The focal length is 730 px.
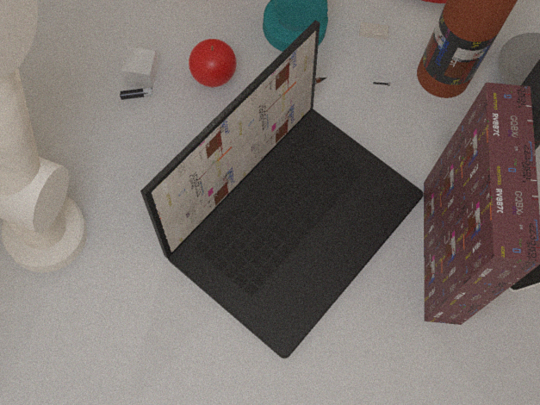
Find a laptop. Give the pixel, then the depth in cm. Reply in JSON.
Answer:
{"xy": [276, 204], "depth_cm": 109.0}

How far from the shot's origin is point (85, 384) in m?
0.982

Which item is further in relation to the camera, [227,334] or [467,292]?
[227,334]

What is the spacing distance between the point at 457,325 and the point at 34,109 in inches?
28.58

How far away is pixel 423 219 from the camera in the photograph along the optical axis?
3.638 ft

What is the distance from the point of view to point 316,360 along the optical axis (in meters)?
1.015

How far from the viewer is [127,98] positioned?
45.33 inches

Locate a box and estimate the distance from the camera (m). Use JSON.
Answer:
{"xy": [481, 207], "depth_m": 0.837}

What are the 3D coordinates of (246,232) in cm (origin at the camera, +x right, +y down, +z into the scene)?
(-3.4, 4.4, 106.9)

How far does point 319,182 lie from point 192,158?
26.5cm

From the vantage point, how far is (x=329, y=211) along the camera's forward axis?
1091 mm

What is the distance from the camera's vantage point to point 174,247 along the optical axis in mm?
1039

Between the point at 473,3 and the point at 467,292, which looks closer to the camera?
the point at 467,292

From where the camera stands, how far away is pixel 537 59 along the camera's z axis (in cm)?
123.2

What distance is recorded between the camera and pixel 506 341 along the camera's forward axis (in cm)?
104.3

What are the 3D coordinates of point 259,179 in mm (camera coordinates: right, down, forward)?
(-16, -35, 1103)

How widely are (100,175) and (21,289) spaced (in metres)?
0.206

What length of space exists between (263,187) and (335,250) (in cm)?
14.4

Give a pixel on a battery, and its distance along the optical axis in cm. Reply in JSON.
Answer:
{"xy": [135, 93], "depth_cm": 114.8}
